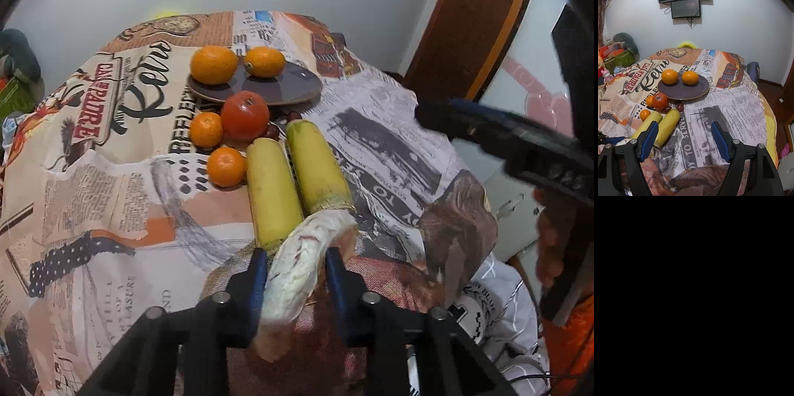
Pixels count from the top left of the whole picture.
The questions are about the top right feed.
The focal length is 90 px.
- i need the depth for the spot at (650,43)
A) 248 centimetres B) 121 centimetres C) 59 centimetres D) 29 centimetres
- B)
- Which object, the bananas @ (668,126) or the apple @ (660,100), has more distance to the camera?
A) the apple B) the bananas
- A)
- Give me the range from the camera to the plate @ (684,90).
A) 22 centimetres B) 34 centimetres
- B)
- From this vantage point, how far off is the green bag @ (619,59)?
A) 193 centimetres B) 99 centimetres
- B)
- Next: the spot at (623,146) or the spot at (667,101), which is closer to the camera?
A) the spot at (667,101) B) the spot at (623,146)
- B)
